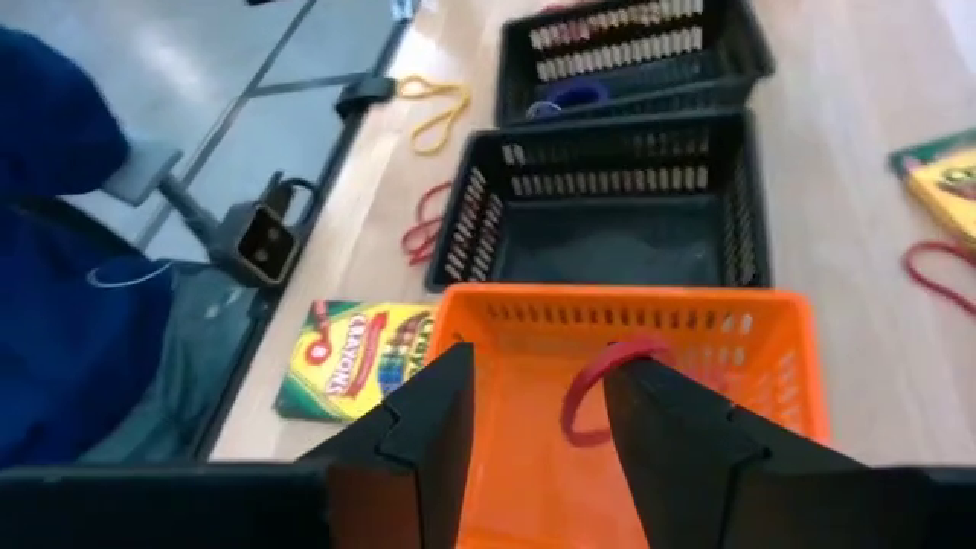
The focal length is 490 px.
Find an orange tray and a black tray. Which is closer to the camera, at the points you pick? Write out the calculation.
Orange tray: pixel (546, 494), depth ≈ 22.6 cm
Black tray: pixel (615, 200), depth ≈ 30.6 cm
Comparison: 22.6 < 30.6
Closer: orange tray
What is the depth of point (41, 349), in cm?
50.5
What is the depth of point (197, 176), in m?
2.081
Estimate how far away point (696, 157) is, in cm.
27.2
